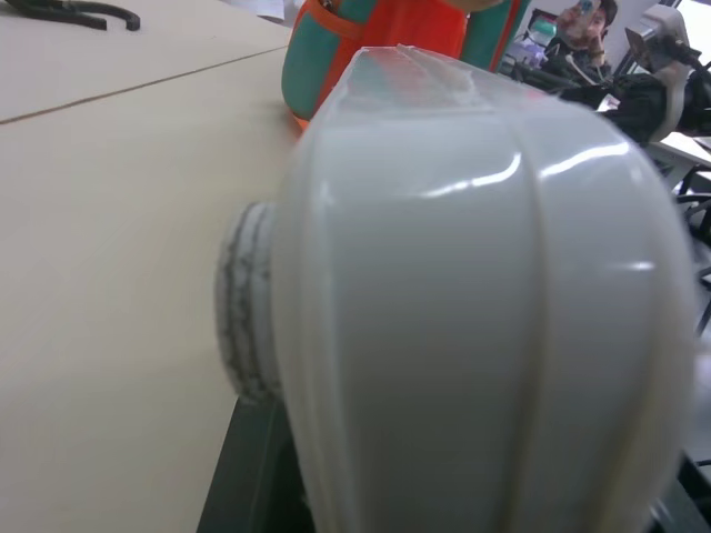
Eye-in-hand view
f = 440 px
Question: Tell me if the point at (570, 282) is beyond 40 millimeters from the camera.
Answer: yes

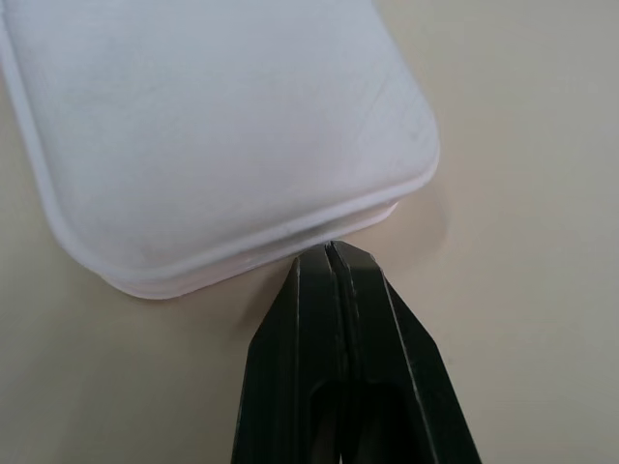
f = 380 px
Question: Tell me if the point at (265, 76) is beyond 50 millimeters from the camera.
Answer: yes

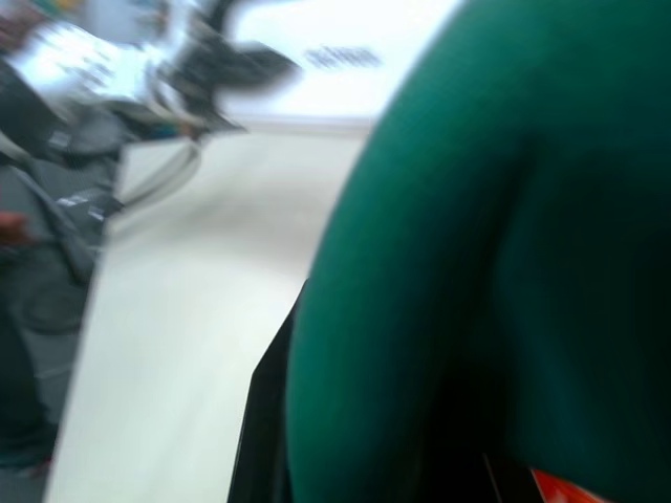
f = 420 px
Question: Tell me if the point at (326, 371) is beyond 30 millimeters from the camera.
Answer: yes

